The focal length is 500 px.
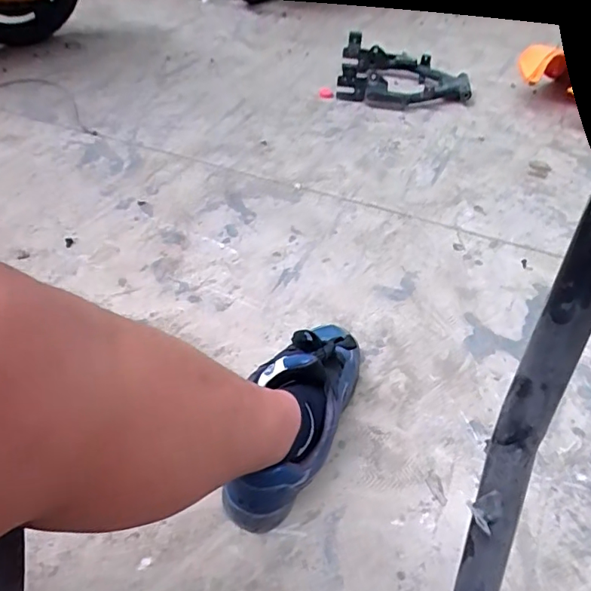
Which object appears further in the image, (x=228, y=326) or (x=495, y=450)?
(x=228, y=326)

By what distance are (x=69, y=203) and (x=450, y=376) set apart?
682 mm

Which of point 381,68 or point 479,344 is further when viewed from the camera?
point 381,68

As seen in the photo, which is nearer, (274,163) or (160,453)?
(160,453)

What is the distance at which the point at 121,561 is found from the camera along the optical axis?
0.503 metres

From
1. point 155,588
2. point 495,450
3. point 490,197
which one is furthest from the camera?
point 490,197

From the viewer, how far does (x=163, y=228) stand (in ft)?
2.851

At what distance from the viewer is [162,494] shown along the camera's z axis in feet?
0.969

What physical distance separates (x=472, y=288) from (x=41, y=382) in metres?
0.752

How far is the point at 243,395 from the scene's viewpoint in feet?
1.230

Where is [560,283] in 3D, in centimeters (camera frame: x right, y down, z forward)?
(17.0, -0.8, 32.2)

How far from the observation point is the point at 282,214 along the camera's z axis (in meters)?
0.931

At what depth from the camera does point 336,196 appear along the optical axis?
99.7 centimetres

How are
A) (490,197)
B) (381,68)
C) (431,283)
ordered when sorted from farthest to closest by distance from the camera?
(381,68), (490,197), (431,283)

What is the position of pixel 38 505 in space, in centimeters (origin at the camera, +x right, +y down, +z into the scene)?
(-10.6, 8.6, 20.6)

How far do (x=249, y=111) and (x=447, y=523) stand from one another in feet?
3.417

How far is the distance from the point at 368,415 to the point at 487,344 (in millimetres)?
227

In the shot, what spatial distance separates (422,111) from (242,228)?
2.199 feet

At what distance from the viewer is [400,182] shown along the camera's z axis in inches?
40.98

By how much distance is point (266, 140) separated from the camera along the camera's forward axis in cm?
115.3

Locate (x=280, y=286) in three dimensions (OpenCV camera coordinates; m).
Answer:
(-0.024, -0.014, 0.790)

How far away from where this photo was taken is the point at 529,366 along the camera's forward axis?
0.338m

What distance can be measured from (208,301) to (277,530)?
0.346m
